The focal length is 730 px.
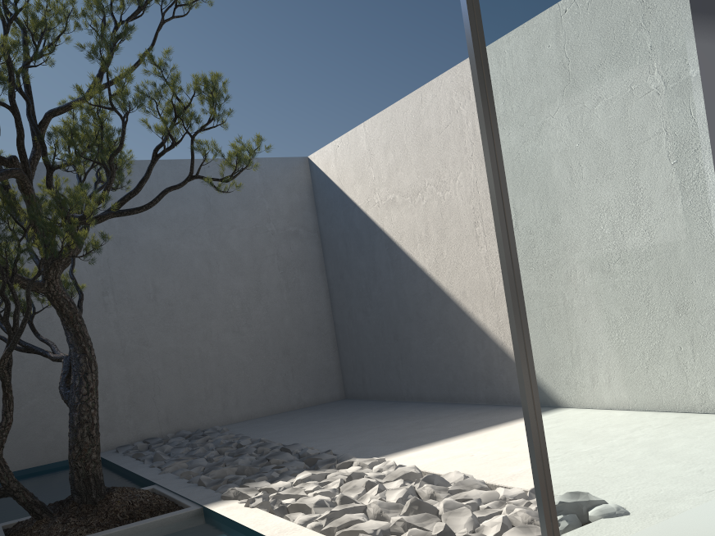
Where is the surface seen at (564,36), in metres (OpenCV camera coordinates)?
(0.57, -0.63, 2.02)

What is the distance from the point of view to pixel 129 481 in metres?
5.25

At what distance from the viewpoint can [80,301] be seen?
432 centimetres

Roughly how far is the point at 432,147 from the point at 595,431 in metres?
4.62

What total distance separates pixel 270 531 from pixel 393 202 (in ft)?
13.8

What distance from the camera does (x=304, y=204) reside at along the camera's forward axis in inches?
322

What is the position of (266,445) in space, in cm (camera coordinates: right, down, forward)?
(-69, 134, 542)

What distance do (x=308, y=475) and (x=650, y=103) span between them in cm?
273

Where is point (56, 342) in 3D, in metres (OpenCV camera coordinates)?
(-2.77, 0.69, 6.73)

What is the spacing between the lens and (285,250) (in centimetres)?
799

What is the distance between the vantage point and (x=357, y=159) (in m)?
7.37

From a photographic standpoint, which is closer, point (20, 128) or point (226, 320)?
point (20, 128)

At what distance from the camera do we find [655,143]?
2162 millimetres

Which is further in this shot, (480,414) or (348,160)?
(348,160)

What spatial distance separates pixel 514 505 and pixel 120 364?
5.01m

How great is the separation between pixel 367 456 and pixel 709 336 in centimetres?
275

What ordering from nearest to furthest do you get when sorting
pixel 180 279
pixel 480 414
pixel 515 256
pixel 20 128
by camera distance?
1. pixel 515 256
2. pixel 20 128
3. pixel 480 414
4. pixel 180 279

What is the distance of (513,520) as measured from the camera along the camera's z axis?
8.88 feet

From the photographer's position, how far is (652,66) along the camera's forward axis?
2196mm

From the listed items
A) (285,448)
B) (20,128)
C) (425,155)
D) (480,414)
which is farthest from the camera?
(425,155)

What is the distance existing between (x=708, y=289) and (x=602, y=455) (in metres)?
0.68

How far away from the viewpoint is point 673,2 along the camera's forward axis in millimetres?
2285

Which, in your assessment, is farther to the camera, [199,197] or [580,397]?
[199,197]
